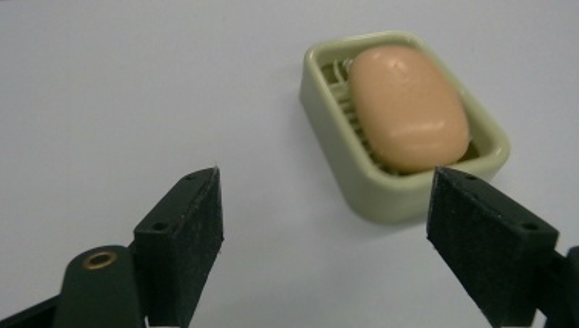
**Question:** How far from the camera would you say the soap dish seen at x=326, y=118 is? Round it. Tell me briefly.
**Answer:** About 8 inches.

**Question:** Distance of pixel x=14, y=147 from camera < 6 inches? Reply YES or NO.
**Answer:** NO.

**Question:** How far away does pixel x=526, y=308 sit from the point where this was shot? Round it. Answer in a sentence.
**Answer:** The depth is 3 inches.

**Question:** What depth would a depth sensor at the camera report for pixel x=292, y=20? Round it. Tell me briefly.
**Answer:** About 12 inches from the camera.

